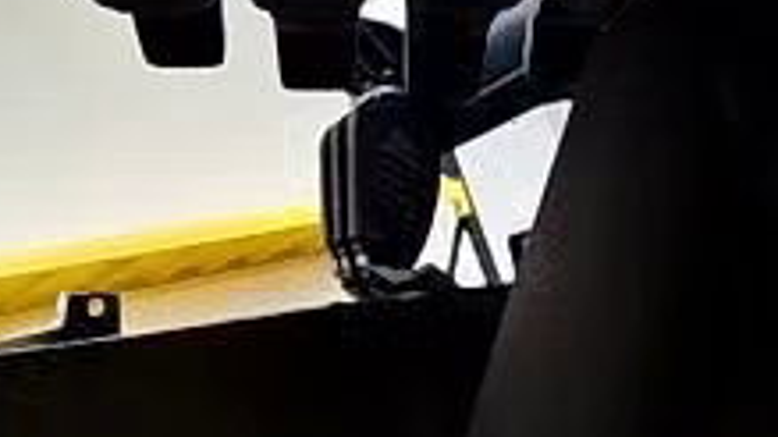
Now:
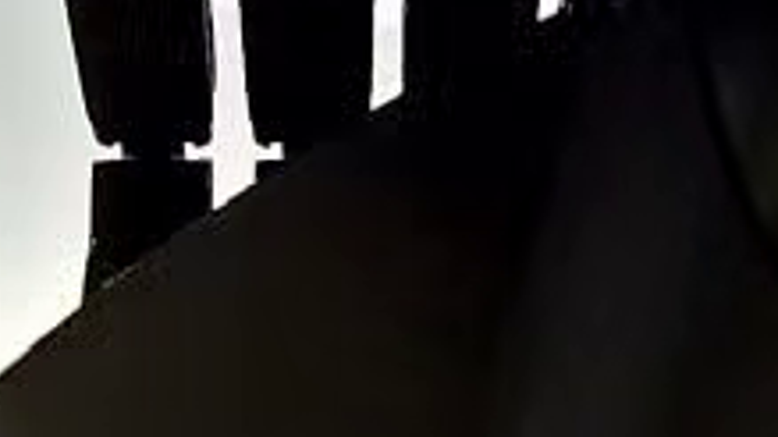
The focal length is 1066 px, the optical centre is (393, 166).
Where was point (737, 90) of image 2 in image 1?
on the gripper
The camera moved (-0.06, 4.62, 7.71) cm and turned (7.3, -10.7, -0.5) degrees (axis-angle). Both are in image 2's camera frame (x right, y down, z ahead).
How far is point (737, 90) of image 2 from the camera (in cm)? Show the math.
In image 1: it moves with the camera, so can't triangulate
Depth ~ 6.4 cm
